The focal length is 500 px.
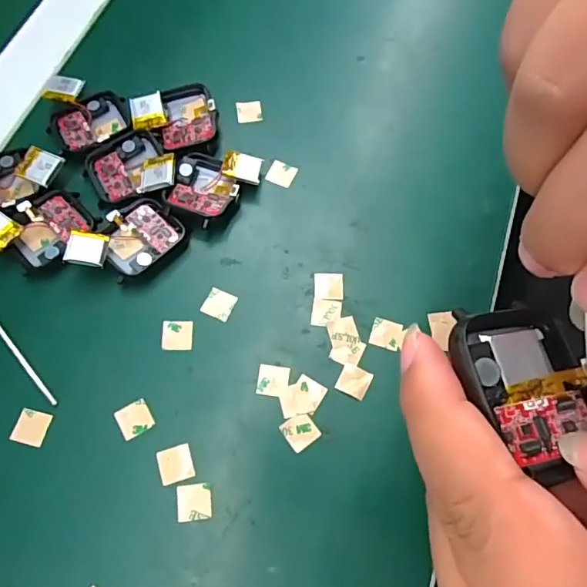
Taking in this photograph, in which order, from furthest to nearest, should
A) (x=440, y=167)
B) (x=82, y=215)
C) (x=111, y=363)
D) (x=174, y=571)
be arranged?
(x=440, y=167)
(x=82, y=215)
(x=111, y=363)
(x=174, y=571)

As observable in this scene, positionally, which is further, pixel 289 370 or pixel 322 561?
pixel 289 370

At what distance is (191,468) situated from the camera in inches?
9.33

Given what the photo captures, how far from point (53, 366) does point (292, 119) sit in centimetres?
20.1

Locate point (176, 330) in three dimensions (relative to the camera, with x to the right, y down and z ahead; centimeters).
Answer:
(-6.1, 1.9, 26.2)

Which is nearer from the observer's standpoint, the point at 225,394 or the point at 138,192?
the point at 225,394

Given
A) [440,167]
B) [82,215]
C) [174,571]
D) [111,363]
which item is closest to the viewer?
[174,571]

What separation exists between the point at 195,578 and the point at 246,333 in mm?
114

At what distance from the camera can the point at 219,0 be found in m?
0.355

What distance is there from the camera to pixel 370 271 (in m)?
0.280

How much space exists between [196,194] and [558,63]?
0.695 ft

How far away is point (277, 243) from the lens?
0.284 meters

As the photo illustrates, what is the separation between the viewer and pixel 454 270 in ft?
0.925

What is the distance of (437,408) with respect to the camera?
0.116 metres

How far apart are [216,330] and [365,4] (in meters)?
0.261

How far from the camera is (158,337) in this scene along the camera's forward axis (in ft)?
0.855

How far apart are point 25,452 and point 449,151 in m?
0.288

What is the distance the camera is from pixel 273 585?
0.220 meters

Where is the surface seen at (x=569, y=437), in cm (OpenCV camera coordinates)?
(6.8, 3.5, 12.4)

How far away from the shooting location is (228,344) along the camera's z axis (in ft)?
0.855

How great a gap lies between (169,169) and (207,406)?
5.06 inches

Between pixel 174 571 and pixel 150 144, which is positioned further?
pixel 150 144

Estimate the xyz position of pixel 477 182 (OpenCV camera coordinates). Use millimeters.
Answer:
(112, -67, 307)
